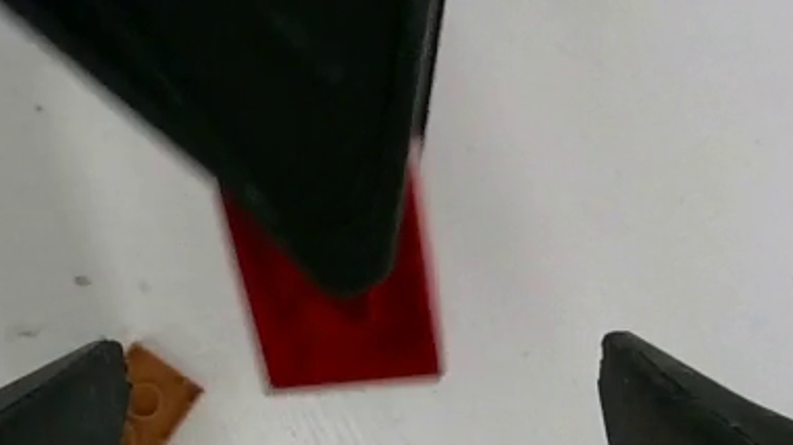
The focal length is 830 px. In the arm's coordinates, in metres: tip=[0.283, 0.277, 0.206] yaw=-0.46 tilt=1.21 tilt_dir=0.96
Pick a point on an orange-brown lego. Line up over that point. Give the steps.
Orange-brown lego: at (163, 398)
Spot straight below the gripper: (362, 355)
Gap right in the image ≈ -0.019 m
Gap up in the image ≈ 0.013 m, after correcting for the viewing angle (in raw pixels, the point is below the landing spot)
Image right, in the arm's axes = (cos(yaw), sin(yaw)) = (cos(-0.46), sin(-0.46)) = (0.896, -0.444)
Image up, in the arm's axes = (-sin(yaw), cos(yaw)) = (0.444, 0.896)
Move = gap right × image right + gap up × image up = -0.019 × (0.896, -0.444) + 0.013 × (0.444, 0.896) = (-0.011, 0.020) m
Goal = tip + move = (0.283, 0.277) + (-0.011, 0.020) = (0.272, 0.297) m
Length of the move = √((-0.011)² + 0.020²) = 0.023 m
Lined up before moving (within 0.02 m)? 0.023 ≥ 0.02, so no
